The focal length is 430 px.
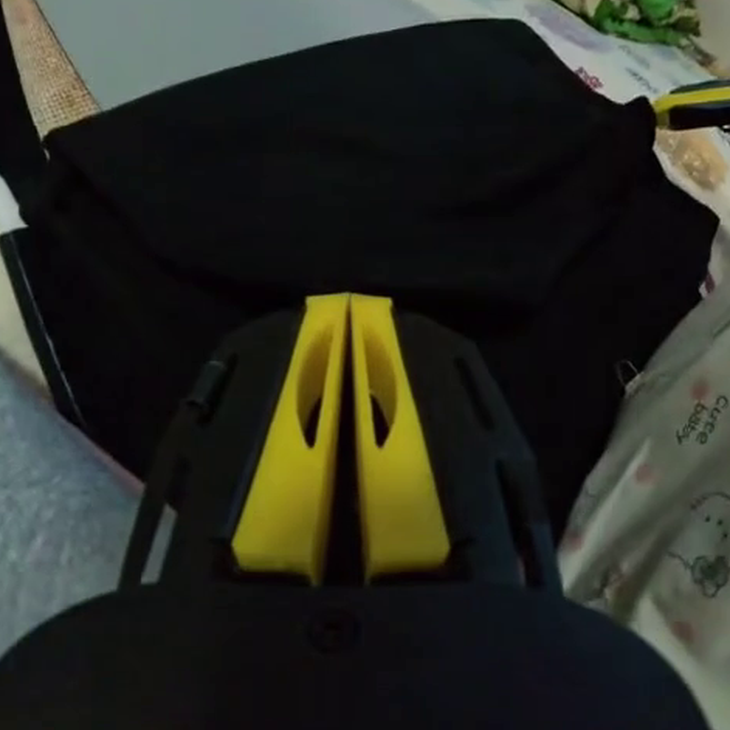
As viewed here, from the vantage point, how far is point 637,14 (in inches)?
40.16

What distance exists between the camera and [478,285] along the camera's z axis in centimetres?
38.3

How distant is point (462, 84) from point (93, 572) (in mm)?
667

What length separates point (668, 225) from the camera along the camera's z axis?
0.521 meters

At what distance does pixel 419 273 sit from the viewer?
379mm

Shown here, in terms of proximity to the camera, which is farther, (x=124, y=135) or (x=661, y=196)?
(x=661, y=196)

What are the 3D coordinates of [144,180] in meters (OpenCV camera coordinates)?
(-0.208, -0.168, 0.351)

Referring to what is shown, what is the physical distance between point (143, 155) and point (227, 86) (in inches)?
5.74

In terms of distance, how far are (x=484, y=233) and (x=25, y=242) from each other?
1.542ft

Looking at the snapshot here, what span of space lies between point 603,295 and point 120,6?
898mm

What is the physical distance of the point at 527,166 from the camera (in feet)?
1.526

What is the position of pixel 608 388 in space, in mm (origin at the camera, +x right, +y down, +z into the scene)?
(235, 29, 389)

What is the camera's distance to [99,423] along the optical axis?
12.39 inches

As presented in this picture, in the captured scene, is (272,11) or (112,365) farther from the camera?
(272,11)

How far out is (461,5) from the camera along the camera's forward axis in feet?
2.487

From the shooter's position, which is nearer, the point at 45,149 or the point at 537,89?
the point at 45,149

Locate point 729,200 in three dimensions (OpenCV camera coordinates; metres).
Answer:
(0.789, -0.311, 0.695)

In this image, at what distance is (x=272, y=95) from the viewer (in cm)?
42.6

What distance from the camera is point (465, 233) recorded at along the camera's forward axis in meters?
0.412

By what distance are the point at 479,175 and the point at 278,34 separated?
0.425 m

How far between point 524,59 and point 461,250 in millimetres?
492
